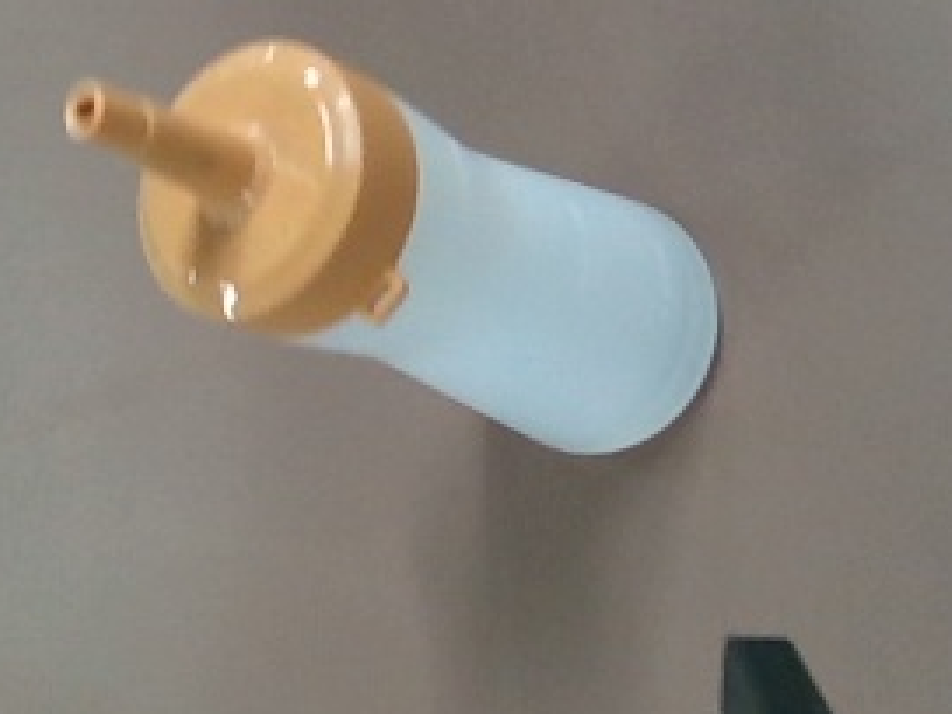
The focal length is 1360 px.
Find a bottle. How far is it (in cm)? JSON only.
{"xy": [313, 215], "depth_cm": 23.3}
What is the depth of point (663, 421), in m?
0.347
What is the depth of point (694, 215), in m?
0.369
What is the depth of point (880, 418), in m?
0.326
